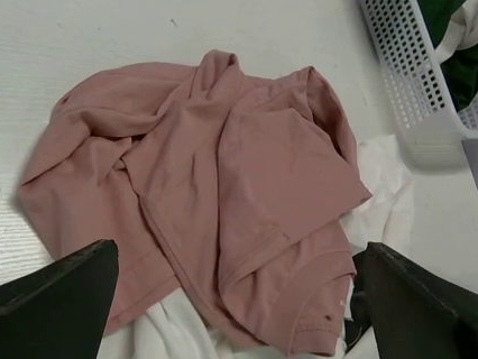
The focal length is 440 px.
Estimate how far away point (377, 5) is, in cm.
69.1
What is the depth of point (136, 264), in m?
0.34
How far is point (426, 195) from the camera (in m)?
0.69
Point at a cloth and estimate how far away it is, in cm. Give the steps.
Position in the image: (203, 166)
Opposite edges: (25, 172), (341, 214)
Size in the image = sqrt((341 - 25)**2 + (214 - 172)**2) = 319 px
Physical size ~ 27.9 cm
Distance from the camera = focal length * physical size / size in the image = 440 * 27.9 / 319 = 38.5 cm
